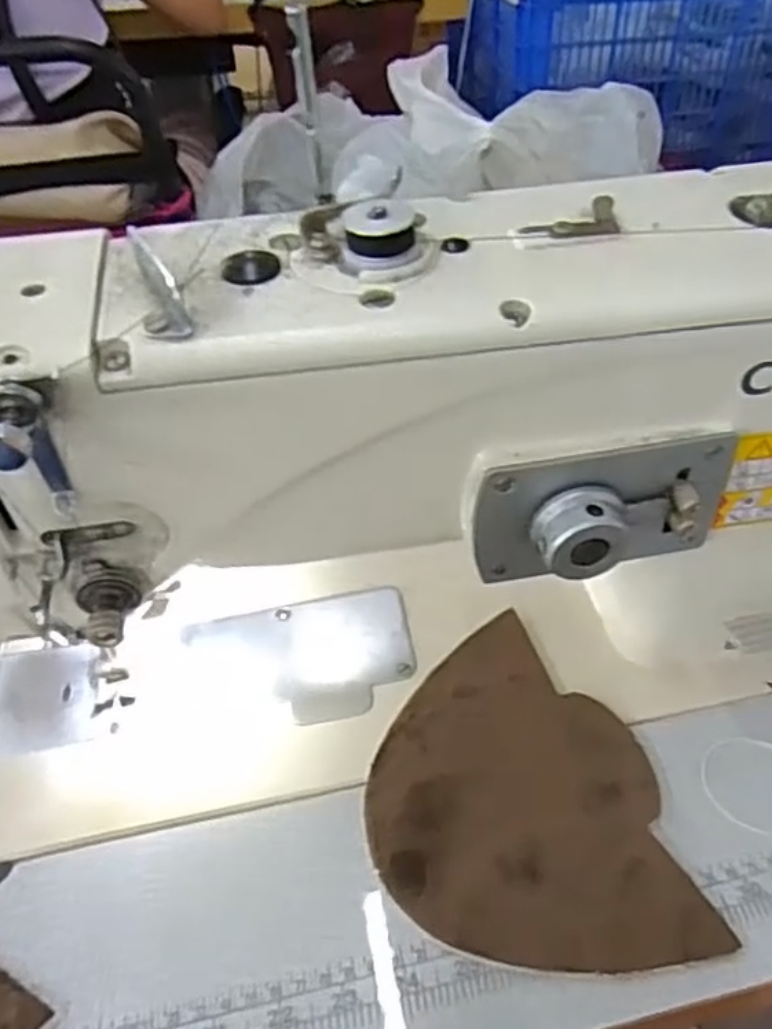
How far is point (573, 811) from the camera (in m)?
0.393
